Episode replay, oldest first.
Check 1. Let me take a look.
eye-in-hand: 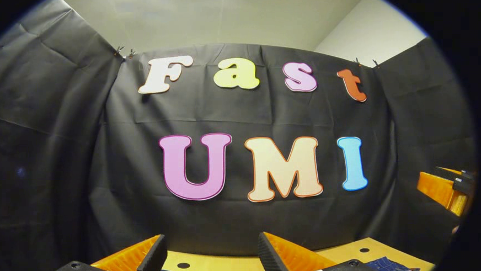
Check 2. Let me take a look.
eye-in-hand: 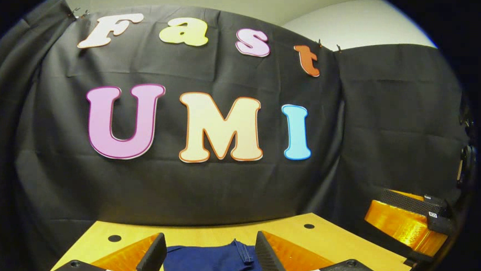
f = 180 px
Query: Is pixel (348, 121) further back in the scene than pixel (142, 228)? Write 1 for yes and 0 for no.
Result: 1
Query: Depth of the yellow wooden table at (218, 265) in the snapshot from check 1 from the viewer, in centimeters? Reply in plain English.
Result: It's roughly 52.8 cm from the lens.
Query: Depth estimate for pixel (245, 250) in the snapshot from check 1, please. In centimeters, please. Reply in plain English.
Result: About 54.8 cm from the camera.
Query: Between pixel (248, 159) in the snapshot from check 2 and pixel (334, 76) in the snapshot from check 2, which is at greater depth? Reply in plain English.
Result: Farther: pixel (334, 76) in the snapshot from check 2
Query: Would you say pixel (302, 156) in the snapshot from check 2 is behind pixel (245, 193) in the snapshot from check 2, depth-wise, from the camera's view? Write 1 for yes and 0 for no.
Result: 1
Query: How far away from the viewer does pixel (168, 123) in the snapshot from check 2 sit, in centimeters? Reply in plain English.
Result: Estimated at 59.7 cm.
